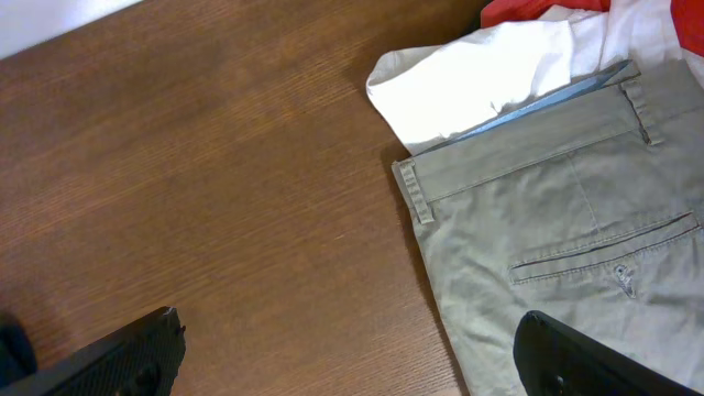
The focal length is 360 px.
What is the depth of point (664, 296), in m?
0.255
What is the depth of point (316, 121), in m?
0.305
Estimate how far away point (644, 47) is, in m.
0.273
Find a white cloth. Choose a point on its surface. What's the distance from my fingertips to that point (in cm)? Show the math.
Where the fingertips would meet: at (348, 327), depth ≈ 9.5 cm
White cloth: at (443, 87), depth ≈ 26.8 cm
Forward = object depth - fingertip depth = 26.8 - 9.5 = 17.3 cm
Right of the fingertips ≈ 7.2 cm
Down from the fingertips ≈ -11.7 cm
Distance = √(forward² + right² + down²) = √(17.3² + 7.2² + (-11.7)²) = 22.1 cm
